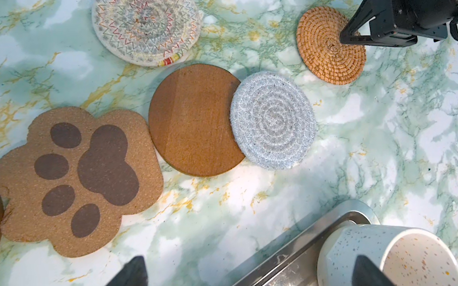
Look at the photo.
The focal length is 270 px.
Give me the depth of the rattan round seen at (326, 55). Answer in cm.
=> Its depth is about 33.0 cm.
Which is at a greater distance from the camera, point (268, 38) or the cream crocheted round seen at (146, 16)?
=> Probably point (268, 38).
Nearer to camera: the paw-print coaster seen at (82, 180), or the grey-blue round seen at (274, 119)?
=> That would be the paw-print coaster.
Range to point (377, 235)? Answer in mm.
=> It's 217 mm away.
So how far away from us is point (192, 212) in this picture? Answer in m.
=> 0.262 m, roughly.
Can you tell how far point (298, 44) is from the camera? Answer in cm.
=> I'd say 32.4 cm.
